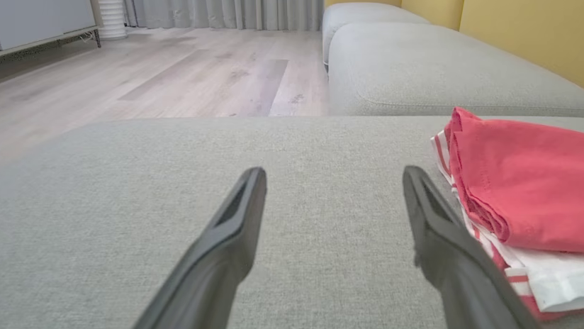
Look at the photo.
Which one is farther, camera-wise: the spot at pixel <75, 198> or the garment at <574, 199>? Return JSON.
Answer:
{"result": "spot at pixel <75, 198>"}
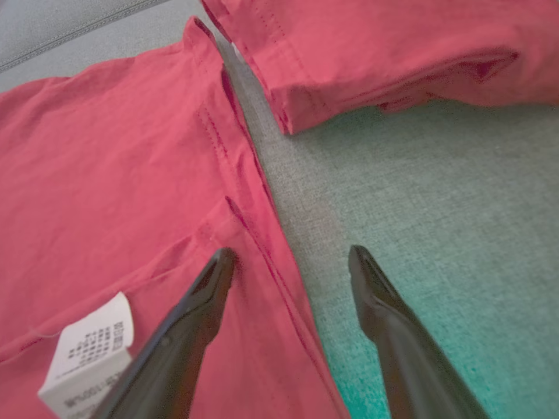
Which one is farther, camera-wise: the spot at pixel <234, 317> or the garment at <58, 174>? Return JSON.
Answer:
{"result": "garment at <58, 174>"}
